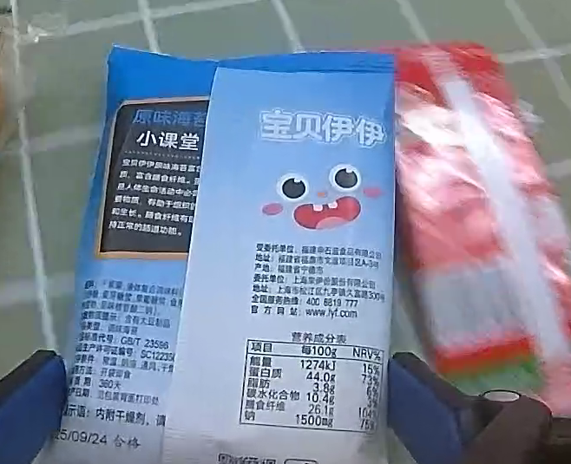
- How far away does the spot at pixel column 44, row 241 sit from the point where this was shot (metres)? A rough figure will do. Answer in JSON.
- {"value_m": 0.19}
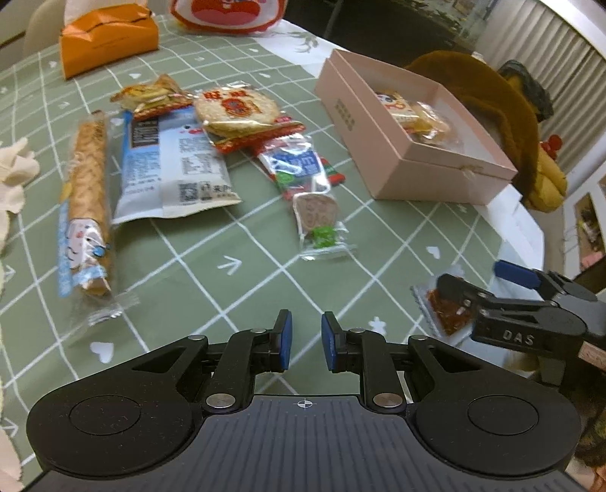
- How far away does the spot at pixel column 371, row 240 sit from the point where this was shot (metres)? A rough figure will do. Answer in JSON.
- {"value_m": 0.22}
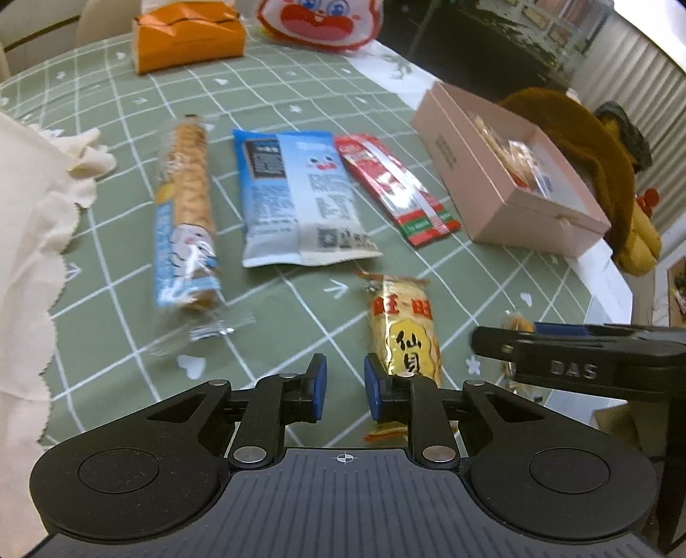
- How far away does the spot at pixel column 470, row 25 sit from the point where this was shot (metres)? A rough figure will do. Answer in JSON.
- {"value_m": 1.48}
